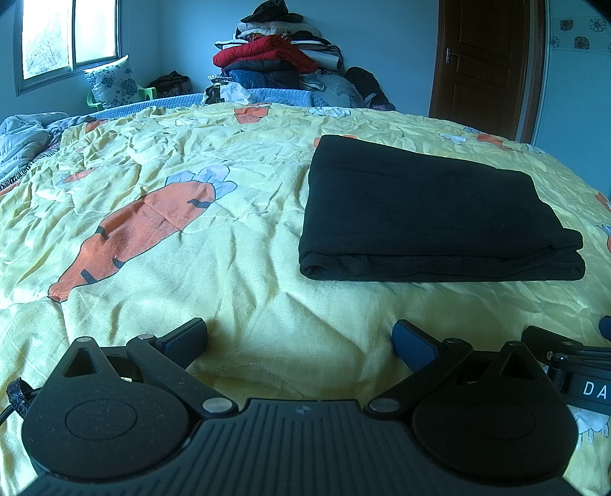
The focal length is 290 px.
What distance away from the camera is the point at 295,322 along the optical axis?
150 mm

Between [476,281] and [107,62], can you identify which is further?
[107,62]

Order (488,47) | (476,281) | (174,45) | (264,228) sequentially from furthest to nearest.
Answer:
(174,45), (488,47), (264,228), (476,281)

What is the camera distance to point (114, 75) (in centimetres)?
150.4

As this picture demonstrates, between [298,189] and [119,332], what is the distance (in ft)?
0.65

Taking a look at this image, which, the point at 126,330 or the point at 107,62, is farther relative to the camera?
the point at 107,62

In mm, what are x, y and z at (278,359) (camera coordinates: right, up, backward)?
(-12, -51, -133)

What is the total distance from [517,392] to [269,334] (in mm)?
118

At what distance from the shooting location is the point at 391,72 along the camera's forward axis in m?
1.94

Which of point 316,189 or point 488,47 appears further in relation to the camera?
point 488,47

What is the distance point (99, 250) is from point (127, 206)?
0.253ft

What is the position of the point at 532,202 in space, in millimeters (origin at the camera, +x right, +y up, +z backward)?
(246, 58, -228)

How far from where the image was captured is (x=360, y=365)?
0.424ft

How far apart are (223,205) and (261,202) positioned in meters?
0.04

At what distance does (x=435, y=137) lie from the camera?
0.48m

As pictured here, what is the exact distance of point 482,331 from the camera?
14.1 cm

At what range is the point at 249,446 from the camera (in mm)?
48

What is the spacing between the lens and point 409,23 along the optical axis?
164.2cm

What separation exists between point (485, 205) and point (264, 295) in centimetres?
20.7

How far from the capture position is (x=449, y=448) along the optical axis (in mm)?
43

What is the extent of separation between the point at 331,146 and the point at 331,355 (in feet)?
0.78

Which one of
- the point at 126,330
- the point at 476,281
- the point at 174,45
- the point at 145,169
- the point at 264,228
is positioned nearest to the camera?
the point at 126,330

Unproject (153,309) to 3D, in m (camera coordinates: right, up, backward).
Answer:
(-0.091, -0.033, -0.153)
